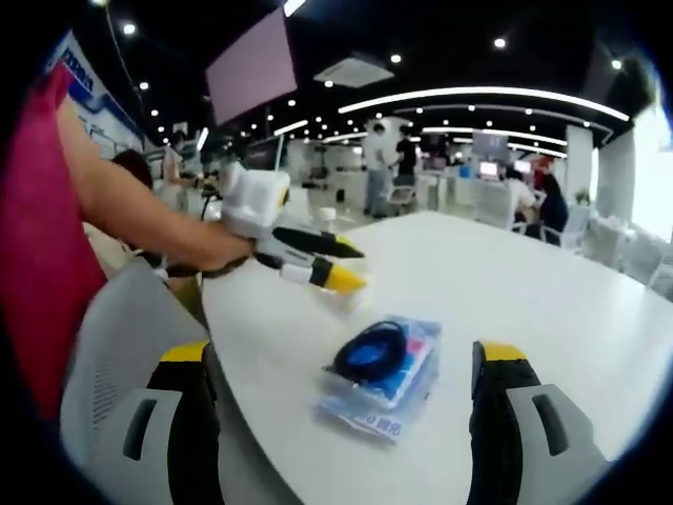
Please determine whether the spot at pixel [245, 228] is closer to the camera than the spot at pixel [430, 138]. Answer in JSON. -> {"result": true}
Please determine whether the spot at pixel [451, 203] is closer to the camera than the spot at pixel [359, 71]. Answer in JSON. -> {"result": false}
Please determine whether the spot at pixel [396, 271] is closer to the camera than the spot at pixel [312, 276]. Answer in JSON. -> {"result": false}
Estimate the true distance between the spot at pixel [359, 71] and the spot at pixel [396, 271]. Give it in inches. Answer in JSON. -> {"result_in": 131.0}
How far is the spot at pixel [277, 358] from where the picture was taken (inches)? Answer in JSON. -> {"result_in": 12.0}
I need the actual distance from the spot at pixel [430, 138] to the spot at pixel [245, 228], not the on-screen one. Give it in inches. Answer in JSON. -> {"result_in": 144.6}
